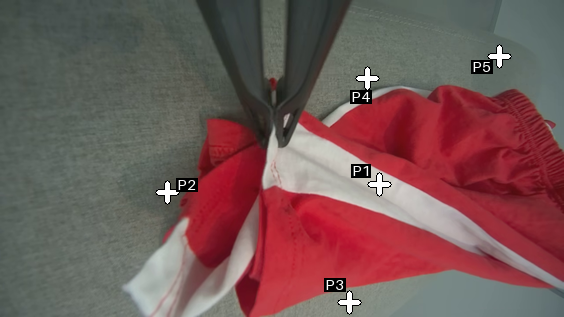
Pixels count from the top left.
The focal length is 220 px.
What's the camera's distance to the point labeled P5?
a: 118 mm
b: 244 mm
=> b
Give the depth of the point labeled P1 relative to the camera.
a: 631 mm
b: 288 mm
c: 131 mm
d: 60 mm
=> c
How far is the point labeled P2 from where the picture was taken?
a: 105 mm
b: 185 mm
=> a
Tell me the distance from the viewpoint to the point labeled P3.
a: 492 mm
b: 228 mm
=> b
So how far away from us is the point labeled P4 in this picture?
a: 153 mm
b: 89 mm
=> a
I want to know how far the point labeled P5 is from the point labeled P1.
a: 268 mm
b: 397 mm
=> a
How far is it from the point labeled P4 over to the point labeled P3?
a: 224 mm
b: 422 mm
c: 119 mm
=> a
